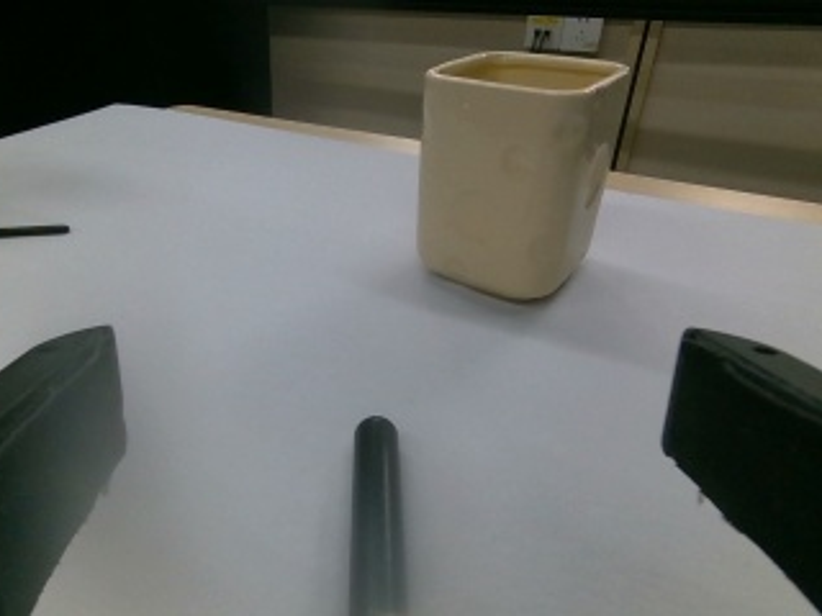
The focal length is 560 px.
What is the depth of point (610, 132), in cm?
26.9
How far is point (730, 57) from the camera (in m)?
1.179
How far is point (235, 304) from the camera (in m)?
0.303
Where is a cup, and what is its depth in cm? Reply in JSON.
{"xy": [520, 109], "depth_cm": 23.9}
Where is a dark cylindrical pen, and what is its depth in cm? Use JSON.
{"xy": [376, 563], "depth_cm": 16.1}
